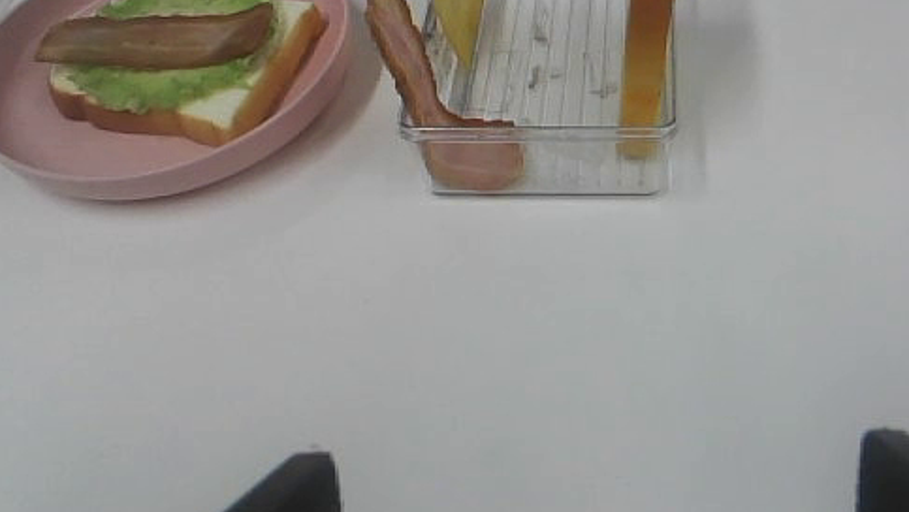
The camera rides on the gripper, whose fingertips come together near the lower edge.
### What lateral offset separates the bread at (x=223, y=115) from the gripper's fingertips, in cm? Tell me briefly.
Should be 17.8cm to the left.

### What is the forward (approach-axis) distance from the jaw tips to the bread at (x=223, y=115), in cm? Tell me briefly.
About 38.0cm.

